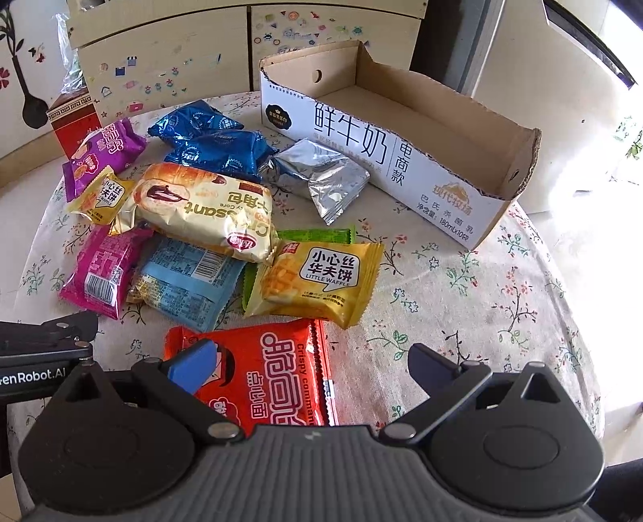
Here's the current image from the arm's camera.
depth gap the open cardboard box at pixel (402, 153) vs pixel (284, 343) - 5.5 cm
depth at pixel (298, 449) - 5.1 cm
camera-to-flowered worktop at pixel (482, 305) distance - 21.9 cm
the red packet at pixel (261, 370) depth value - 16.2 cm
point-to-point distance the yellow waffle pack at pixel (318, 277)–the silver pouch at pixel (322, 179) - 9.9 cm
the croissant pack at pixel (201, 209) observed depth - 19.1 cm
